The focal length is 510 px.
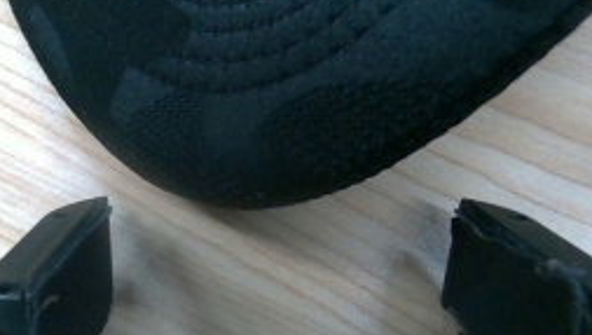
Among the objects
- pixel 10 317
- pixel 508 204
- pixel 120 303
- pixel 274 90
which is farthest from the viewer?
pixel 508 204

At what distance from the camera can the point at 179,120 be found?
0.09 metres

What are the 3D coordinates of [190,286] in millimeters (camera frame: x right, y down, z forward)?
(-23, 26, 108)

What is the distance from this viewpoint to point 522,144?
0.14 meters

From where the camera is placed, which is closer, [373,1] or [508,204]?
[373,1]

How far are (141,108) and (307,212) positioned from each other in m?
0.05

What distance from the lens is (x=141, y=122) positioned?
94 millimetres

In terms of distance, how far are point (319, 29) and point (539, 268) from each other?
45 mm

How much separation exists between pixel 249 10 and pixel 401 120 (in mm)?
34

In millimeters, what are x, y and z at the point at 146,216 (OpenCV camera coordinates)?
(-35, 11, 115)

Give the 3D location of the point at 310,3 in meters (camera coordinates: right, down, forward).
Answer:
(0.002, -0.024, 0.078)

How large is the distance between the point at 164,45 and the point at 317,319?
0.209ft

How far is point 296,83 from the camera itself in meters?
0.08

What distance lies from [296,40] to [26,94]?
0.285 feet

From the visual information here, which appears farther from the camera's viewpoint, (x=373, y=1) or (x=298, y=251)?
(x=298, y=251)

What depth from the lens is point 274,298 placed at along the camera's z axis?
0.358 feet

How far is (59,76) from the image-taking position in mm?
110

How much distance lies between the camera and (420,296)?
11.3 centimetres

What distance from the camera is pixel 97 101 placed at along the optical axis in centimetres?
10.2

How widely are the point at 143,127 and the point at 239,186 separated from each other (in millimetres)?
26

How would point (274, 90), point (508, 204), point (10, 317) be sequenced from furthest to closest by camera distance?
point (508, 204), point (274, 90), point (10, 317)

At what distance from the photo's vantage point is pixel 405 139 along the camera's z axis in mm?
67
